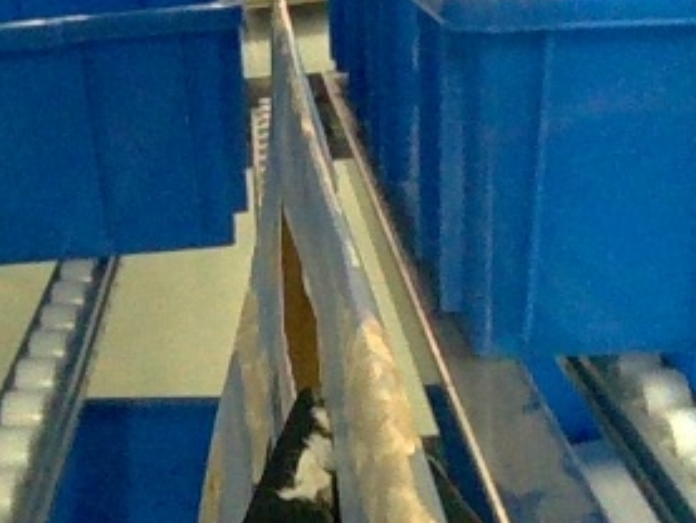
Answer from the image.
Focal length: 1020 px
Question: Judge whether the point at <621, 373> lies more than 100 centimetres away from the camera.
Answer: No.

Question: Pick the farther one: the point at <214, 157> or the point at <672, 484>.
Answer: The point at <214, 157>.

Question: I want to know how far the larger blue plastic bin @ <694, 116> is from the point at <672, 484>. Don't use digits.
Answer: Sixteen centimetres.

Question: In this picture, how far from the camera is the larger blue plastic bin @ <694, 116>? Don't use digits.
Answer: Forty-four centimetres.

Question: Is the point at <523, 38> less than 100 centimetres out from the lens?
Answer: Yes.

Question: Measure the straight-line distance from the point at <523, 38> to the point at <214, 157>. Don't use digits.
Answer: Thirty centimetres.

